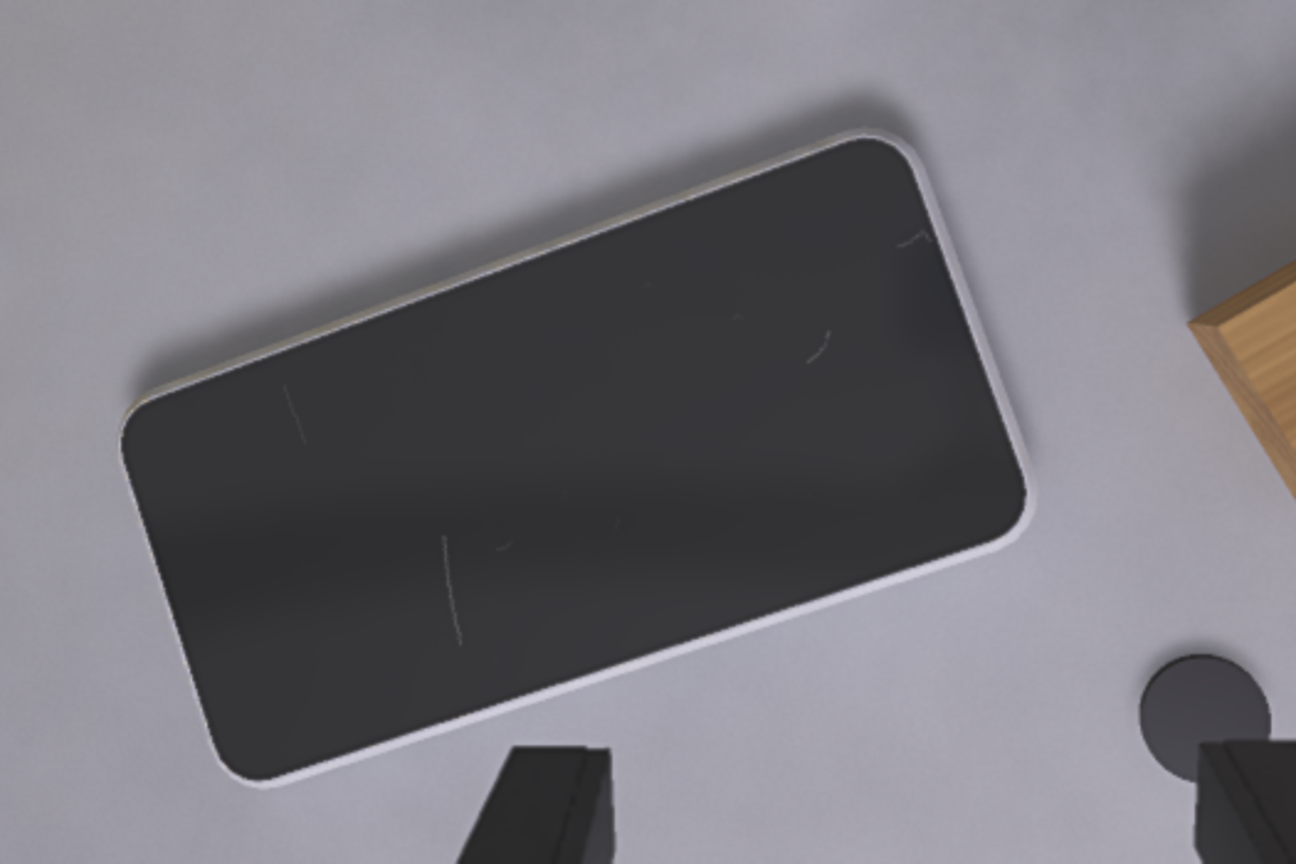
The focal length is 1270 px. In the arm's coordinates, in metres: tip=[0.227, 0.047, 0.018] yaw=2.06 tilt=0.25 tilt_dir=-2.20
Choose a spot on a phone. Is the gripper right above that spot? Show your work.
Phone: at (576, 462)
Going straight down, the gripper lands at: (921, 593)
Offset right in the image ≈ -0.059 m
Offset up in the image ≈ 0.025 m
Image right, in the arm's axes = (cos(yaw), sin(yaw)) = (cos(2.06), sin(2.06)) = (-0.470, 0.883)
Image up, in the arm's axes = (-sin(yaw), cos(yaw)) = (-0.883, -0.470)
Move = offset right × image right + offset up × image up = -0.059 × (-0.470, 0.883) + 0.025 × (-0.883, -0.470) = (0.006, -0.064) m
New position = tip + move = (0.227, 0.047) + (0.006, -0.064) = (0.233, -0.017) m
Length of the move = √(0.006² + (-0.064)²) = 0.064 m
Lined up (within 0.02 m)? 0.064 ≥ 0.02, so no
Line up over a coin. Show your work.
Coin: at (1200, 709)
Going straight down, the gripper lands at: (921, 593)
Offset right in the image ≈ 0.047 m
Offset up in the image ≈ -0.018 m
Image right, in the arm's axes = (cos(yaw), sin(yaw)) = (cos(2.06), sin(2.06)) = (-0.470, 0.883)
Image up, in the arm's axes = (-sin(yaw), cos(yaw)) = (-0.883, -0.470)
Move = offset right × image right + offset up × image up = 0.047 × (-0.470, 0.883) + (-0.018) × (-0.883, -0.470) = (-0.006, 0.050) m
New position = tip + move = (0.227, 0.047) + (-0.006, 0.050) = (0.221, 0.097) m
Length of the move = √((-0.006)² + 0.050²) = 0.050 m
Already lined up (within 0.02 m)? 0.050 ≥ 0.02, so no
